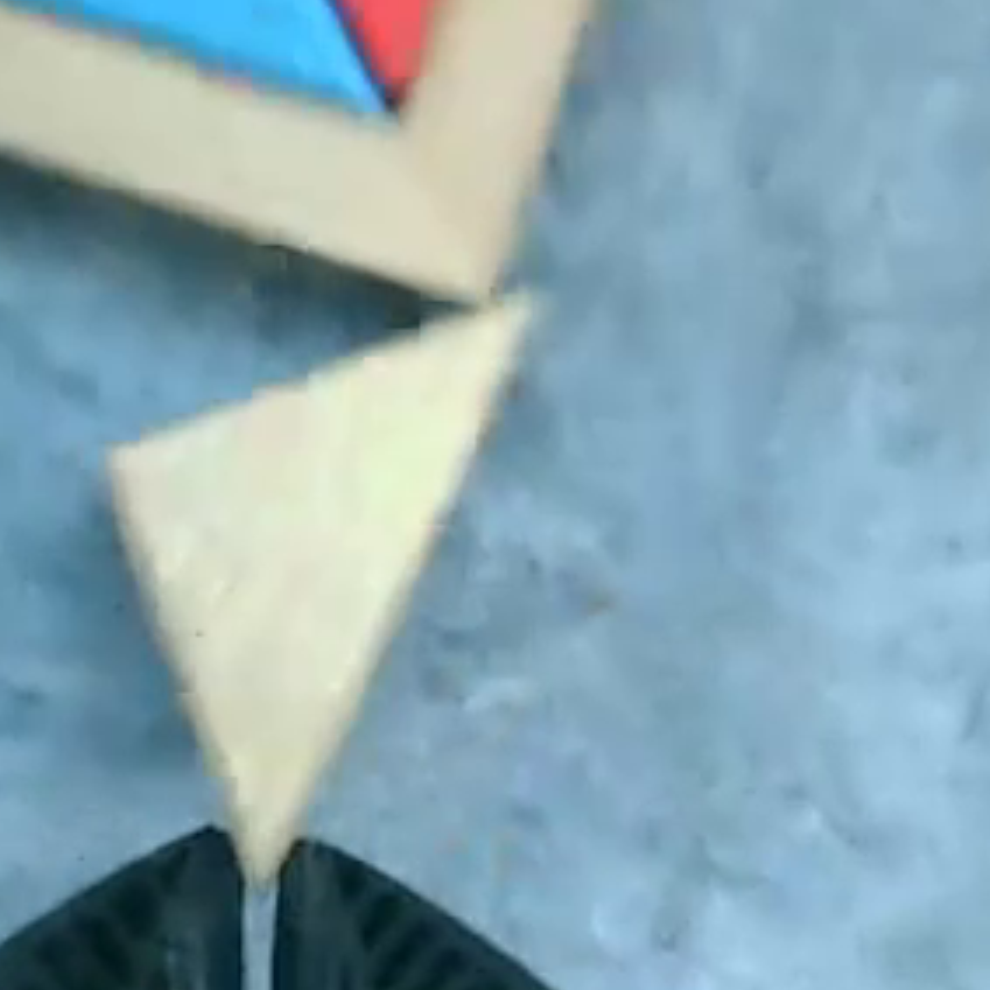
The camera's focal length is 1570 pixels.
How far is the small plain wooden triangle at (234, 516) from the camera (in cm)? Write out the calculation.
Real size ≈ 2.3 cm
Endpoints: (109, 459), (408, 595)
Size in pixels = sqrt((408 - 109)^2 + (595 - 459)^2) = 328 px
Depth = focal length * real size / size in pixels = 1570 * 2.3 / 328 = 11.0 cm
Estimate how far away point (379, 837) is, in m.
0.135
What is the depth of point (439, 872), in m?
0.136
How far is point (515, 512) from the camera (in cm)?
12.4
